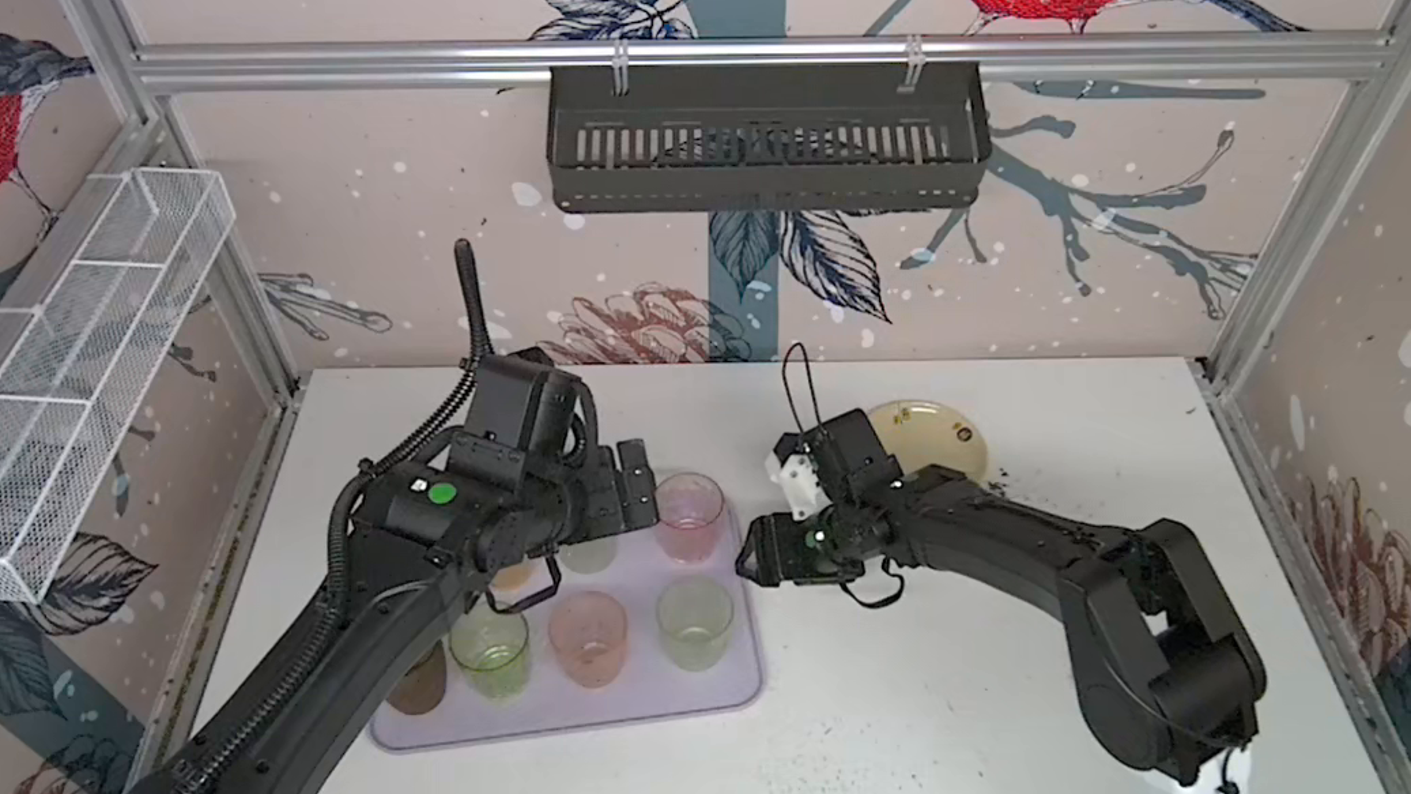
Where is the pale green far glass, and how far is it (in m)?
(695, 617), 0.992 m
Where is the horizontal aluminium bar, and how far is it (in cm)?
(158, 61), 93.6 cm
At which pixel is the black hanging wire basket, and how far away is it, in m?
(702, 139), 1.074 m
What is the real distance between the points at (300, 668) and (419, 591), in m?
0.068
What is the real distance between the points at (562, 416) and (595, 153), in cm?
41.3
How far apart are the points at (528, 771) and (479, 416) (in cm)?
43.1
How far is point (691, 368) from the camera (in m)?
1.256
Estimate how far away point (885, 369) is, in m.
1.223
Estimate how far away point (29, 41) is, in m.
0.834
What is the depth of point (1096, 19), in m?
0.943
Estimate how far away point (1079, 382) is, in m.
1.227
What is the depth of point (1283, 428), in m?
1.152
